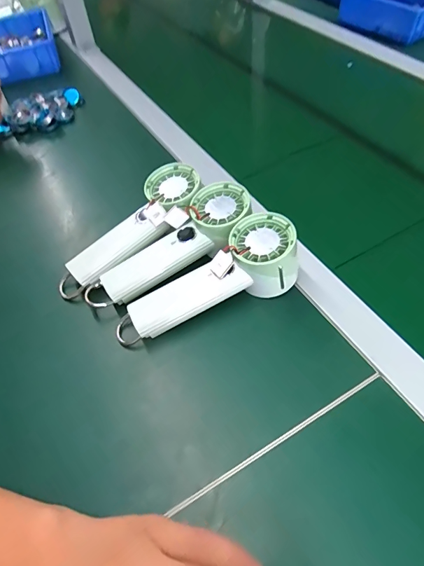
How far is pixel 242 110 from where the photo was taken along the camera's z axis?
173.1 centimetres

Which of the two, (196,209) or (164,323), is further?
(196,209)

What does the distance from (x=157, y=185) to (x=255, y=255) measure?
0.481ft

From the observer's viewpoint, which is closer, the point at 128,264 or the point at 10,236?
the point at 128,264

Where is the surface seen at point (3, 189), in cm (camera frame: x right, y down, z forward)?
(-30.0, -13.5, 56.2)

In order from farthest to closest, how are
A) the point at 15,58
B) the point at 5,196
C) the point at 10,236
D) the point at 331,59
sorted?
the point at 331,59
the point at 15,58
the point at 5,196
the point at 10,236

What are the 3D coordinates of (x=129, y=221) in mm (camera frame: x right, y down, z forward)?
(-90, -67, 430)

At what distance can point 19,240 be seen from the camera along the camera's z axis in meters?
0.497

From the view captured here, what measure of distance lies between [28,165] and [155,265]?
0.341 metres

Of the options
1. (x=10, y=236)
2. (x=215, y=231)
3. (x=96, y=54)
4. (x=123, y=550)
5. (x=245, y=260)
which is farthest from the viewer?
(x=96, y=54)

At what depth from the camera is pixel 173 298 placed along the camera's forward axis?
37.4 cm

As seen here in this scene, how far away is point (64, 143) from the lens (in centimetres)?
62.3

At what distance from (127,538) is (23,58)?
0.768 m

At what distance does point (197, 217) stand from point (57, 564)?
29.8 cm

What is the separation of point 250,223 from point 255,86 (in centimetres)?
87.5

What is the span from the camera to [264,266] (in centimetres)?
35.4

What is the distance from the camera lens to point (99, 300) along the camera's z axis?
39.4cm

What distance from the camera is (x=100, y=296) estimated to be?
0.396 meters

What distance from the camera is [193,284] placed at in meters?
0.377

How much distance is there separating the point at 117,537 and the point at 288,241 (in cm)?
26.2

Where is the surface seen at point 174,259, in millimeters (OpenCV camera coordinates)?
(-38, -24, 400)

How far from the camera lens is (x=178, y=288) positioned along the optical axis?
0.379 meters

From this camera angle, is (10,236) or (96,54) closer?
(10,236)
